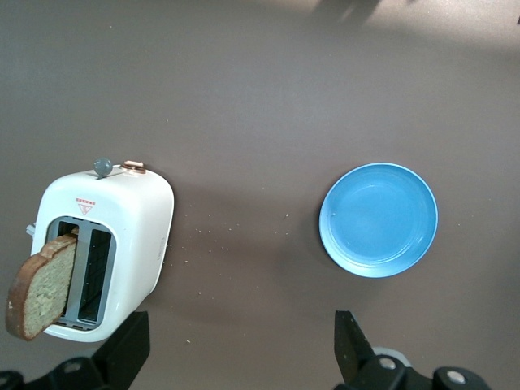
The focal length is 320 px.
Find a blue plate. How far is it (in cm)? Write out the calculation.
Position in the image: (379, 220)
Edges: (318, 220), (438, 220)
Size in pixels = 438 - 318 = 120 px
Real size ~ 20.1 cm
Distance = focal length * real size / size in pixels = 320 * 20.1 / 120 = 53.6 cm
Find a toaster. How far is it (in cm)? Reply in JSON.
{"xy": [131, 220], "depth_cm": 38.6}
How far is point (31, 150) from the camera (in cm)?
53.1
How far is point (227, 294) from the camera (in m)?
0.573
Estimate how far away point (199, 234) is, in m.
0.555
